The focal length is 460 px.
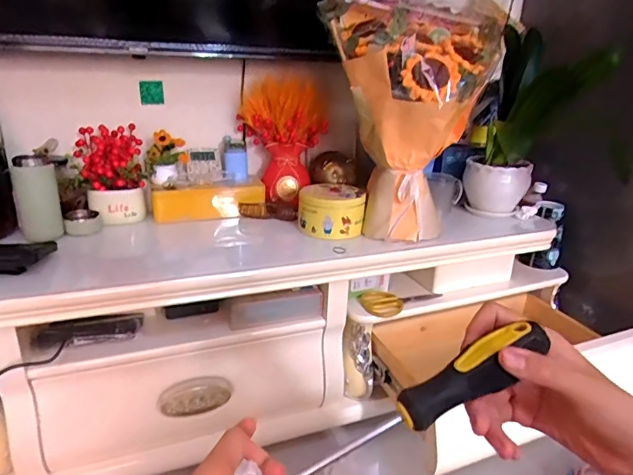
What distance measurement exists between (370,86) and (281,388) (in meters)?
0.594

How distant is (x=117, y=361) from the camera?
76.8cm

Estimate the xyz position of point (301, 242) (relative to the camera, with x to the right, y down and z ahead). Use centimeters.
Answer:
(-3.2, 1.1, 95.1)

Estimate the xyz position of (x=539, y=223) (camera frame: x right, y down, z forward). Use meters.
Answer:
(0.514, -0.032, 1.052)

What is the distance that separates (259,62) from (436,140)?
0.403m

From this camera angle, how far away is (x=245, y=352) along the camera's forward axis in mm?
860

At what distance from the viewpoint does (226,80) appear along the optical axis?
0.969 m

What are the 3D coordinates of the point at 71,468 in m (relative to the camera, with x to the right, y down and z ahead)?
(-0.419, 0.395, 0.778)

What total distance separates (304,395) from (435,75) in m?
0.648

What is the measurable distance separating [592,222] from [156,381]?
1.113m

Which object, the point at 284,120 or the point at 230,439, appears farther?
the point at 284,120

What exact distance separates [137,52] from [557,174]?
992 mm

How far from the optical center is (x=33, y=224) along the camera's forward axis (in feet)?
2.652

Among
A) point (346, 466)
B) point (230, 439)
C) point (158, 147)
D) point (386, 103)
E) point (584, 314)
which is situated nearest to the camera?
point (230, 439)

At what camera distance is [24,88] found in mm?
854

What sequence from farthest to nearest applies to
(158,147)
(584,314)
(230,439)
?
(584,314) → (158,147) → (230,439)

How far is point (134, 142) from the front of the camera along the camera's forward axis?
914mm

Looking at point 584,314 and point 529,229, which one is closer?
point 529,229

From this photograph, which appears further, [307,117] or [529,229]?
[529,229]

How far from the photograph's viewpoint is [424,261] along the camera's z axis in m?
0.880

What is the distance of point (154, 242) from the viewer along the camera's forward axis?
1.005 meters

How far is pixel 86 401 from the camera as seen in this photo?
0.763 meters

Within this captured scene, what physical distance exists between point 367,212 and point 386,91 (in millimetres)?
296
